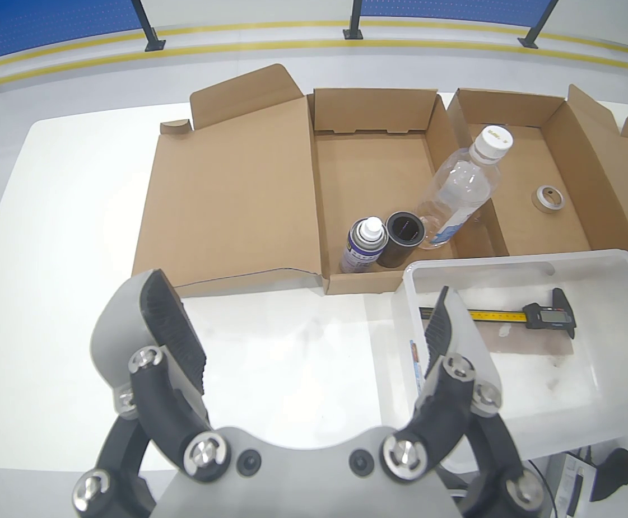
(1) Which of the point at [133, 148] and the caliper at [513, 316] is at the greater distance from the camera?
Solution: the point at [133, 148]
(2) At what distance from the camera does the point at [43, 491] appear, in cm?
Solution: about 26.5 centimeters
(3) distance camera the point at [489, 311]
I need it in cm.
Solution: about 36.1 centimeters
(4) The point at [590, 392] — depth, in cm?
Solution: about 33.1 centimeters
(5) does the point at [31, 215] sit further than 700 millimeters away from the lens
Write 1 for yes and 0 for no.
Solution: 0
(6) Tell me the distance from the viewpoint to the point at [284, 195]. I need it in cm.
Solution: about 36.8 centimeters
